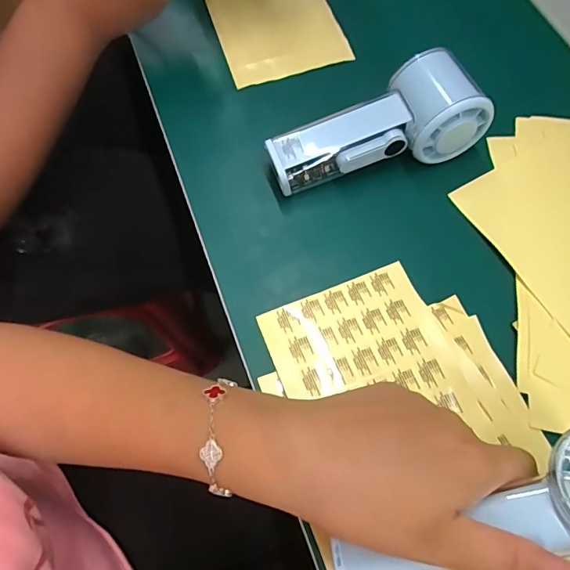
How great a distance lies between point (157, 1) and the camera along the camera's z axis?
33.4cm

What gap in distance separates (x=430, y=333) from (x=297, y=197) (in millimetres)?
134

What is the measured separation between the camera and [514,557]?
0.165 meters

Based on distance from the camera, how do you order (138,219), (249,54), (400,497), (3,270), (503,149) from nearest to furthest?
1. (400,497)
2. (503,149)
3. (249,54)
4. (3,270)
5. (138,219)

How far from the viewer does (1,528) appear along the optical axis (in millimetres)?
191

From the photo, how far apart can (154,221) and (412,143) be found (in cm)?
35.9

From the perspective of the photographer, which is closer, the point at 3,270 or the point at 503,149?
the point at 503,149

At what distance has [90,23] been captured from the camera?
13.30 inches

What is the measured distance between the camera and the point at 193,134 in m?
0.363

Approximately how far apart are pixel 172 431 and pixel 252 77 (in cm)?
29.6

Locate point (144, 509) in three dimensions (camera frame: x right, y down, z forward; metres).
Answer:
(-0.118, 0.189, 0.376)

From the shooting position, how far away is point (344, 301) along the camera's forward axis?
0.973 ft

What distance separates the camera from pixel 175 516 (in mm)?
374

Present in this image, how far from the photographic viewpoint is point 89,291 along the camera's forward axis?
1.746ft

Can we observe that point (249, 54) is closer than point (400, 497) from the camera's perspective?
No

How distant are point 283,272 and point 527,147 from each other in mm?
209

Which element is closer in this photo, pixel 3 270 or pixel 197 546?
pixel 197 546

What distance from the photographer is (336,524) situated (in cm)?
18.0

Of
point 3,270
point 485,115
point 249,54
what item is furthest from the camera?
point 3,270

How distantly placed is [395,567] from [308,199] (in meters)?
0.232

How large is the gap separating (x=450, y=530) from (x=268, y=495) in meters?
0.073

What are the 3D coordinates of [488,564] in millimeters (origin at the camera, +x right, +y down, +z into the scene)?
(76, 104, 167)

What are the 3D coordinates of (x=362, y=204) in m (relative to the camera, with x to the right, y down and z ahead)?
(0.057, -0.059, 0.329)
